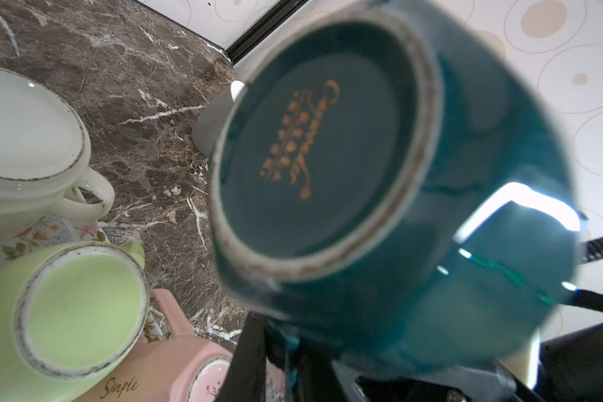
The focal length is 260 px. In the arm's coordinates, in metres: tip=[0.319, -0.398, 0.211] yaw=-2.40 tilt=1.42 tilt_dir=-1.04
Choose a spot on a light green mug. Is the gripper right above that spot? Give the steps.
Light green mug: at (44, 327)
Spot straight below the gripper: (47, 391)
Offset right in the picture ≈ -0.047 m
Offset up in the picture ≈ 0.002 m
Picture right, in the arm's axes = (cos(yaw), sin(yaw)) = (cos(-2.40), sin(-2.40)) = (-0.737, -0.675)
Picture up, in the arm's axes = (-sin(yaw), cos(yaw)) = (0.675, -0.737)
Move = offset right × picture right + offset up × picture up = -0.047 × (-0.737, -0.675) + 0.002 × (0.675, -0.737) = (0.036, 0.030) m
Target = tip + move = (0.319, -0.398) + (0.036, 0.030) = (0.355, -0.368) m
Distance to move = √(0.036² + 0.030²) = 0.047 m
Lined up (within 0.02 m)? 0.047 ≥ 0.02, so no
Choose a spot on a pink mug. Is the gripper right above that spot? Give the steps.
Pink mug: at (176, 370)
Spot straight below the gripper: (47, 391)
Offset right in the picture ≈ 0.023 m
Offset up in the picture ≈ 0.001 m
Picture right, in the arm's axes = (cos(yaw), sin(yaw)) = (cos(-2.40), sin(-2.40)) = (-0.737, -0.675)
Picture up, in the arm's axes = (-sin(yaw), cos(yaw)) = (0.675, -0.737)
Move = offset right × picture right + offset up × picture up = 0.023 × (-0.737, -0.675) + 0.001 × (0.675, -0.737) = (-0.016, -0.016) m
Target = tip + move = (0.319, -0.398) + (-0.016, -0.016) = (0.303, -0.414) m
Distance to move = √((-0.016)² + (-0.016)²) = 0.023 m
Lined up (within 0.02 m)? 0.023 ≥ 0.02, so no
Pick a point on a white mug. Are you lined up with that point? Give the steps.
White mug: at (3, 146)
Spot straight below the gripper: (47, 391)
Offset right in the picture ≈ -0.105 m
Offset up in the picture ≈ 0.075 m
Picture right, in the arm's axes = (cos(yaw), sin(yaw)) = (cos(-2.40), sin(-2.40)) = (-0.737, -0.675)
Picture up, in the arm's axes = (-sin(yaw), cos(yaw)) = (0.675, -0.737)
Move = offset right × picture right + offset up × picture up = -0.105 × (-0.737, -0.675) + 0.075 × (0.675, -0.737) = (0.128, 0.016) m
Target = tip + move = (0.319, -0.398) + (0.128, 0.016) = (0.447, -0.382) m
Distance to move = √(0.128² + 0.016²) = 0.129 m
Lined up (within 0.02 m)? 0.129 ≥ 0.02, so no
